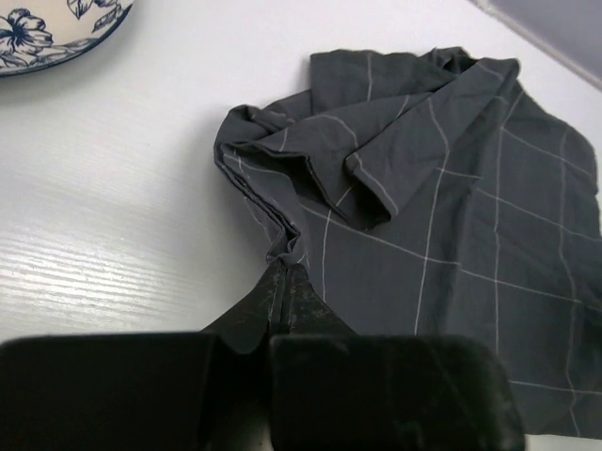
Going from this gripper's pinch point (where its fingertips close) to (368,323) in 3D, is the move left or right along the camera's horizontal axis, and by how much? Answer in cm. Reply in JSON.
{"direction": "right", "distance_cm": 5.2}

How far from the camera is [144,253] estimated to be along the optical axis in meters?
0.224

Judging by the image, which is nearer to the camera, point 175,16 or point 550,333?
point 175,16

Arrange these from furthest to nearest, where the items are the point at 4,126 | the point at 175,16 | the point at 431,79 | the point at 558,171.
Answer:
the point at 558,171
the point at 431,79
the point at 175,16
the point at 4,126

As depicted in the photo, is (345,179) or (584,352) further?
(584,352)

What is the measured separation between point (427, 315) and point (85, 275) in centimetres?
23.9

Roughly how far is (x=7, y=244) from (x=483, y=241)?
13.79 inches

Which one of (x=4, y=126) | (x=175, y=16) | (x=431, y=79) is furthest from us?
(x=431, y=79)

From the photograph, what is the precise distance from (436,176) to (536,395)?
0.213 meters

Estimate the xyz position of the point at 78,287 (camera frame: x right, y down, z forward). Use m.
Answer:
(-0.127, 0.032, 0.205)

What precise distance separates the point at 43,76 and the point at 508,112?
0.420 m

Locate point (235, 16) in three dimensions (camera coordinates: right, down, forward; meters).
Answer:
(-0.056, -0.177, 0.300)

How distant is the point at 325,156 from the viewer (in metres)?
0.259

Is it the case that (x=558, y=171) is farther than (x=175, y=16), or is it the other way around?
(x=558, y=171)

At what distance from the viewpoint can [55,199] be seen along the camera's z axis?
21.1 centimetres

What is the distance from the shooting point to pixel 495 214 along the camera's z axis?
349 mm

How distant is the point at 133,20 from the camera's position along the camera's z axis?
0.857 ft

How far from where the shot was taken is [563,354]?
34.7cm

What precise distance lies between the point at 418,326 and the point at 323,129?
16.5 cm

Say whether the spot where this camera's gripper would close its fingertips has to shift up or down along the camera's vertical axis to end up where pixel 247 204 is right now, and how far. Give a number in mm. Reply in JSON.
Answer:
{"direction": "up", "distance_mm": 33}

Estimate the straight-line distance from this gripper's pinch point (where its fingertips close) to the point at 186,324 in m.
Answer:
0.107

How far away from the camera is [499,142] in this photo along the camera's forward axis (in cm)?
37.6

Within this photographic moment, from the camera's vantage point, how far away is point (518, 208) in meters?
0.367

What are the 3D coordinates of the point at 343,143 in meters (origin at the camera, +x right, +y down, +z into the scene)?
(0.029, -0.064, 0.268)

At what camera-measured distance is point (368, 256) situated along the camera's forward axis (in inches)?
10.94

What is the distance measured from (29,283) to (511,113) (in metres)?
0.453

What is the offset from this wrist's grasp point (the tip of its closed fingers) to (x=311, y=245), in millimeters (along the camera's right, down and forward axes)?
(11, -6, 106)
